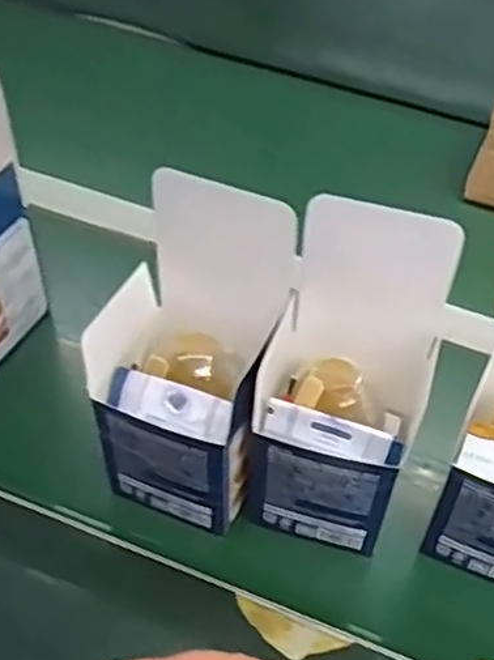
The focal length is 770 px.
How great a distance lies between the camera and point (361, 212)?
406 millimetres

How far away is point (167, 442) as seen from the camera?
421 millimetres

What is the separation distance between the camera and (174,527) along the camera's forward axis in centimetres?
47.2

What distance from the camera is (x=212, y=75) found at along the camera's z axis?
0.982 m

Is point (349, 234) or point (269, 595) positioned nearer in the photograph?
point (349, 234)

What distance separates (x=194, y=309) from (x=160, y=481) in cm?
10.4

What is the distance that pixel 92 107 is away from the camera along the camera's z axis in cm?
109.6

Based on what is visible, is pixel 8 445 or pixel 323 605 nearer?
pixel 323 605

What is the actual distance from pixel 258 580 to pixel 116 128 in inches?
29.94

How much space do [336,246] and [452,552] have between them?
19.2 cm

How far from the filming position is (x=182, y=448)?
0.419 metres

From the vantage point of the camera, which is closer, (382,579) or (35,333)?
(382,579)

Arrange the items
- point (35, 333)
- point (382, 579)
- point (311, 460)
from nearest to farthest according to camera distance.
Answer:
point (311, 460) < point (382, 579) < point (35, 333)

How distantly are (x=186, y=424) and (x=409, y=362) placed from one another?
133mm

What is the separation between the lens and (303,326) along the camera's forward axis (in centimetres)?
46.1

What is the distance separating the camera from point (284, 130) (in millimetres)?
999

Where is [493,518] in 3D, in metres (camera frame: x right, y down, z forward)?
(0.135, 0.103, 0.408)

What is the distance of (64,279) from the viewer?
60.1 cm

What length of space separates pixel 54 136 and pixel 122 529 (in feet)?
2.576

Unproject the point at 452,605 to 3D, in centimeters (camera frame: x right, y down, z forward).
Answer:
(12.8, 17.1, 45.4)

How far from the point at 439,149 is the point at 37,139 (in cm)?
54.9

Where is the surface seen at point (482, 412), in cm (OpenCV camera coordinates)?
(14.0, 5.0, 45.2)

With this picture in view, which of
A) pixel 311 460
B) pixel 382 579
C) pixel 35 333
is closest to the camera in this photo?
pixel 311 460
